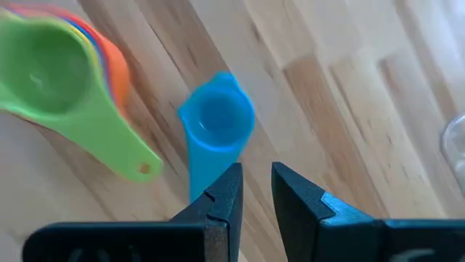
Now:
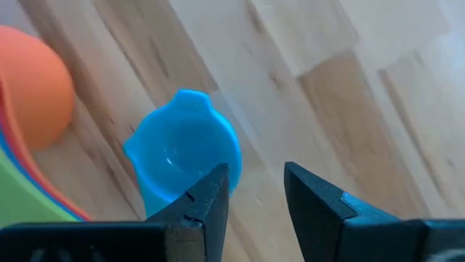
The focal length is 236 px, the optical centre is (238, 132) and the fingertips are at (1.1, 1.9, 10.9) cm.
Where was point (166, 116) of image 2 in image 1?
[206, 93]
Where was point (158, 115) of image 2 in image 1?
[202, 91]
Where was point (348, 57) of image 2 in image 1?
[311, 57]
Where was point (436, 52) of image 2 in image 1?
[359, 58]
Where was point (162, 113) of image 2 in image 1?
[204, 90]
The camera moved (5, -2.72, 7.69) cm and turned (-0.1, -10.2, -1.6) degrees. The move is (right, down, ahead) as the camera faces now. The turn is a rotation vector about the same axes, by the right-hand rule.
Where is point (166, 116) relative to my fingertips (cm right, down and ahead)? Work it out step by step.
Match in image 1: (206, 93)
Lens distortion: small
Corrected for the turn = (206, 93) rotated by (0.1, 10.2, 1.6) degrees = (249, 93)
Shift in x = 249 - 166 = 83 px
Pixels from centre = 249 - 238 = 11 px
Depth = (focal length * move right - pixels from centre * move ahead) / shift = (236 * 5 - 11 * 7.69) / 83 = (1180 - 84.59) / 83 = 1095.41 / 83 = 13.2 cm
Right of the camera = (x - centre x) * depth / focal length = (166 - 238) * 13.2 / 236 = -4.0 cm
Down from the camera = (y - centre y) * depth / focal length = (116 - 132) * 13.2 / 236 = -0.9 cm
Offset = (right, down, depth) - fingertips = (-4.0, -0.9, 13.2) - (1.1, 1.9, 10.9) = (-5.1, -2.8, 2.3) cm
Between the fingers? no
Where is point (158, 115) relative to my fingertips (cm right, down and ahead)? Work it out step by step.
Match in image 1: (202, 91)
Lens distortion: small
Corrected for the turn = (202, 91) rotated by (0.1, 10.2, 1.6) degrees = (245, 91)
Shift in x = 245 - 158 = 87 px
Pixels from centre = 245 - 238 = 7 px
Depth = (focal length * move right - pixels from centre * move ahead) / shift = (236 * 5 - 7 * 7.69) / 87 = (1180 - 53.83) / 87 = 1126.17 / 87 = 12.9 cm
Right of the camera = (x - centre x) * depth / focal length = (158 - 238) * 12.9 / 236 = -4.4 cm
Down from the camera = (y - centre y) * depth / focal length = (115 - 132) * 12.9 / 236 = -0.9 cm
Offset = (right, down, depth) - fingertips = (-4.4, -0.9, 12.9) - (1.1, 1.9, 10.9) = (-5.5, -2.8, 2.0) cm
Between the fingers? no
